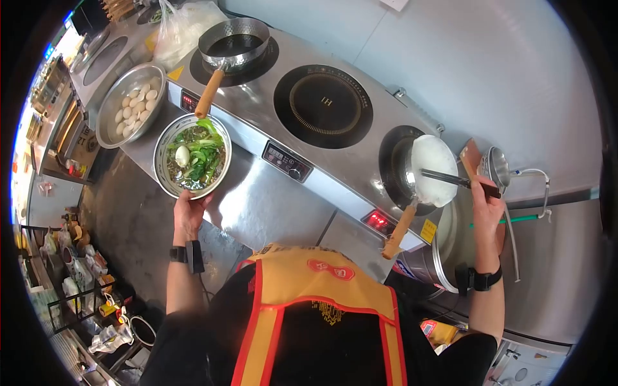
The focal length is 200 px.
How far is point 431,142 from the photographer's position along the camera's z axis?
18.47 inches

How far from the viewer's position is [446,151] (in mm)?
476

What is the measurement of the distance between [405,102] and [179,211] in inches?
35.14

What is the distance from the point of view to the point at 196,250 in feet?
1.15

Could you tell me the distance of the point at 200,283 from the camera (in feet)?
1.09

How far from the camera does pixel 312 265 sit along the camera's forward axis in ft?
0.99

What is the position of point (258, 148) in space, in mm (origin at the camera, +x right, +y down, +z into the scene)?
(-149, -122, 510)

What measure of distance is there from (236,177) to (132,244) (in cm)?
138.0

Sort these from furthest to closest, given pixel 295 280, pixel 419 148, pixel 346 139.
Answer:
pixel 346 139 > pixel 419 148 > pixel 295 280

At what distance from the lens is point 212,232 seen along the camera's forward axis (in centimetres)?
120.9

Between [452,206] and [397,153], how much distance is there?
0.92 m

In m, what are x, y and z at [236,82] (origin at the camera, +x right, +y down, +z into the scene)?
(-0.224, -0.326, 0.479)

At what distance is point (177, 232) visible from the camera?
1.212 ft

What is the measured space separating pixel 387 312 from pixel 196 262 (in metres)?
0.36

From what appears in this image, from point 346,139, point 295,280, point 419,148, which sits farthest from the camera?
point 346,139

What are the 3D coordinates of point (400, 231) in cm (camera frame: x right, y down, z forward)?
(19.9, 8.5, 42.0)

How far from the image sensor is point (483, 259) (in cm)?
24.0

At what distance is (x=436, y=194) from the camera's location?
0.44m

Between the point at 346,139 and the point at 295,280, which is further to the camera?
the point at 346,139

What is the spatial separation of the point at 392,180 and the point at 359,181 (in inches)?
4.45

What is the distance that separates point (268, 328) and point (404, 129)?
24.43 inches
